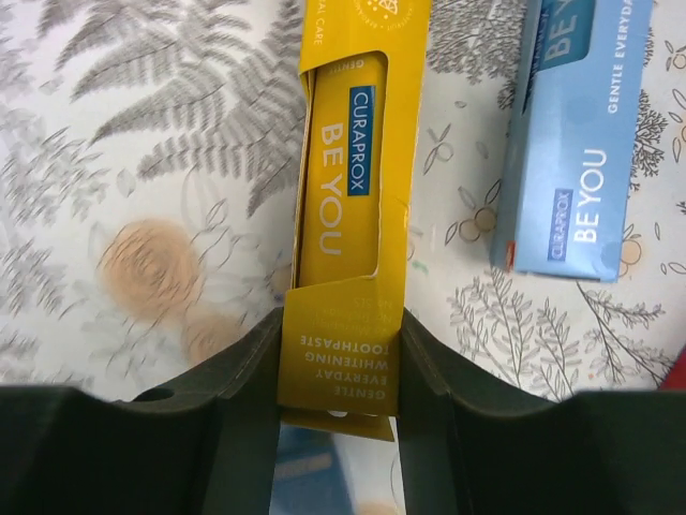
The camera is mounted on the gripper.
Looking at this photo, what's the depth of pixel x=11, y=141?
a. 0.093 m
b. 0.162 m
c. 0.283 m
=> b
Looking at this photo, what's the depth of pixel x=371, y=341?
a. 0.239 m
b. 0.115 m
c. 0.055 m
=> b
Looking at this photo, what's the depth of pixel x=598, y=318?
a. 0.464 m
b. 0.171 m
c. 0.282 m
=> b
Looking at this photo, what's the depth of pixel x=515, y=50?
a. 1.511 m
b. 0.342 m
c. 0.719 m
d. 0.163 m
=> d
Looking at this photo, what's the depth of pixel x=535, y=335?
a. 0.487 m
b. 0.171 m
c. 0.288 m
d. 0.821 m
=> b
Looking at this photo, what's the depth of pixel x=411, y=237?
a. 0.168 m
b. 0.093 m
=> a
